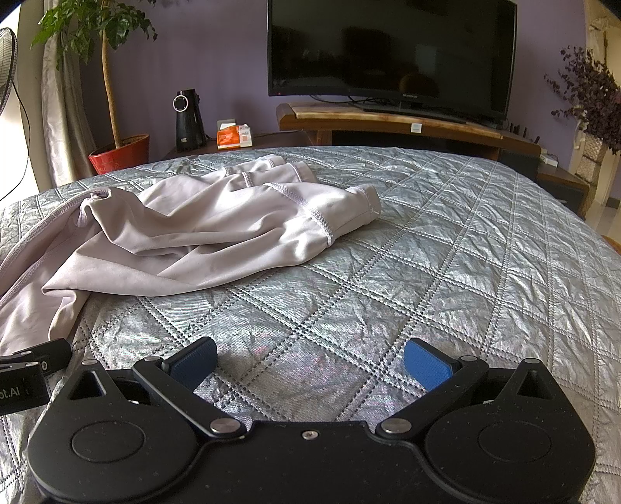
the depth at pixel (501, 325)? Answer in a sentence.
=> In camera coordinates, pixel (501, 325) has a depth of 0.132 metres.
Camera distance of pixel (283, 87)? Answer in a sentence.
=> The camera sees pixel (283, 87) at a depth of 0.595 metres.
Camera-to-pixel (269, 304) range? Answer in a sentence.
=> The range from the camera to pixel (269, 304) is 0.155 metres.
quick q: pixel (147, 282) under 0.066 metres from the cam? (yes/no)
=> No
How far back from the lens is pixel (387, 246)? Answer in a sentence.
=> Relative to the camera, pixel (387, 246) sits at a depth of 0.203 metres.
